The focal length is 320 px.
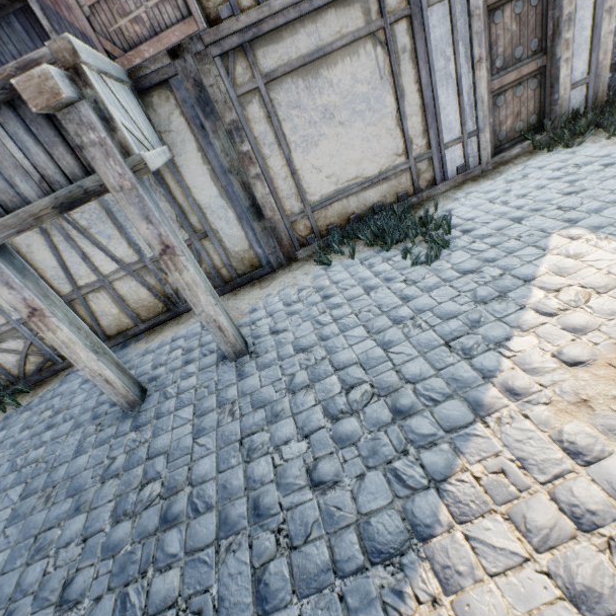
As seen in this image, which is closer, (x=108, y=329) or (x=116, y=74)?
(x=116, y=74)

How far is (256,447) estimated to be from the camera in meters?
2.73

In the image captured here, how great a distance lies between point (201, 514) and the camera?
7.95 ft

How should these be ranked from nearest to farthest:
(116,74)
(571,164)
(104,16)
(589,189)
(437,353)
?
(437,353) → (116,74) → (104,16) → (589,189) → (571,164)

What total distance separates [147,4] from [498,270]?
4578 millimetres

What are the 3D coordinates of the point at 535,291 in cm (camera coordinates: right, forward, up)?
(207, 300, 15)

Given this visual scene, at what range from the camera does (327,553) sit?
1.93m

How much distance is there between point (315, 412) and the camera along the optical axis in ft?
9.17

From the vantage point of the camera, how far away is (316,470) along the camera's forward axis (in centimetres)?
237

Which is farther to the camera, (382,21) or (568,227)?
(382,21)

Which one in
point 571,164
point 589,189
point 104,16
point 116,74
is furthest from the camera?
point 571,164

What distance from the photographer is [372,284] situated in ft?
13.3

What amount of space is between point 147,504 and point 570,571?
2.84m

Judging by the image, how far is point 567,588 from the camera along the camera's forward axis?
1.50m

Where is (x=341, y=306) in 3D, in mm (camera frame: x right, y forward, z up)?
(405, 3909, 17)

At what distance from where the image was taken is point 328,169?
490cm

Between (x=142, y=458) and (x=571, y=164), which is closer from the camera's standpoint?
(x=142, y=458)

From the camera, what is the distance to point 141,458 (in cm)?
311

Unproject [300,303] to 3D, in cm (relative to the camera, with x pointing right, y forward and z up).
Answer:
(-10, 431, 6)

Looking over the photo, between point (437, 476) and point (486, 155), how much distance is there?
5242 mm

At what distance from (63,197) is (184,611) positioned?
3137 mm

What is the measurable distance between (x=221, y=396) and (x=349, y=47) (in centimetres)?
462

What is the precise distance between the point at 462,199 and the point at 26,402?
740 cm
